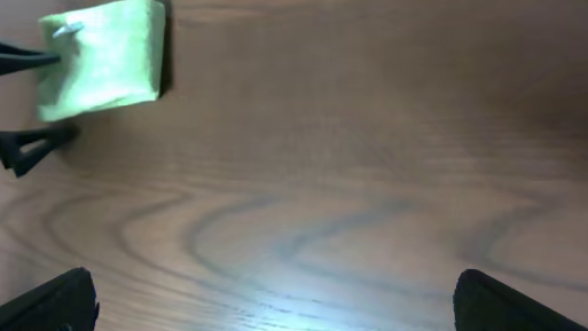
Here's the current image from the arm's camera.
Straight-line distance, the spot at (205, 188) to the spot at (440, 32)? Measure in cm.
Just about 23.6 centimetres.

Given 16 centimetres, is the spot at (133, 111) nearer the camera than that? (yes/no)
no

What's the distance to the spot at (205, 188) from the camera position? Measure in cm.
The spot at (205, 188) sits about 34.3 centimetres away.

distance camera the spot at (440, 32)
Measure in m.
I'd say 0.291 metres.

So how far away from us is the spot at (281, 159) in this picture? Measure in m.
Roughly 0.321 metres from the viewpoint.

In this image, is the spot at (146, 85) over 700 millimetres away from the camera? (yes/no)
no

